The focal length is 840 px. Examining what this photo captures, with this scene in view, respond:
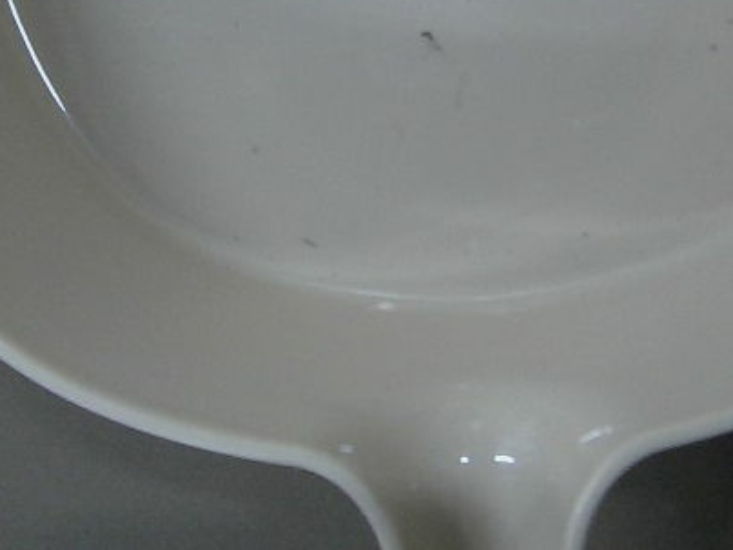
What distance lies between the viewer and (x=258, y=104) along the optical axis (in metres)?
0.181

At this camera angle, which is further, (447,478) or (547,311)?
(547,311)

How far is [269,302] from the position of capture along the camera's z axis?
180mm

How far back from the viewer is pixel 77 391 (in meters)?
0.153

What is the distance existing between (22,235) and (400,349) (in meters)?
0.078

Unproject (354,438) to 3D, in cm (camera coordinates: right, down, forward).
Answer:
(-0.2, 2.9, 15.3)

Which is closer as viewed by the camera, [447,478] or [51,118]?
[447,478]

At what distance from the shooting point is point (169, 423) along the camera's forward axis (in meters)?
0.149

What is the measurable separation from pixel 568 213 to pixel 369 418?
6.0cm

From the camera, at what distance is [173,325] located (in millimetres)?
170

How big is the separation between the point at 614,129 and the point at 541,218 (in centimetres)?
2.4

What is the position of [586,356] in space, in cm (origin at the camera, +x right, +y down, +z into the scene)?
(4.2, 1.6, 16.1)

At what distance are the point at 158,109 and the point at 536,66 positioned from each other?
0.081 metres

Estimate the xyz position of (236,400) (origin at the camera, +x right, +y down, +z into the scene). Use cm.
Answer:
(-2.3, 2.3, 15.6)

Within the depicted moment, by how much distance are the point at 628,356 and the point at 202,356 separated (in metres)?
0.081

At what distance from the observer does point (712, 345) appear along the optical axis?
153 millimetres

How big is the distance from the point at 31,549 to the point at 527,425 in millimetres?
126

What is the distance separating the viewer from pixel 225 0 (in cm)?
17.9

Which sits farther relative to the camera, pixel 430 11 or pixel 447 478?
pixel 430 11

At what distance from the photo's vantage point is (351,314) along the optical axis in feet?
0.586

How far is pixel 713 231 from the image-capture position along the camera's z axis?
17.0 centimetres
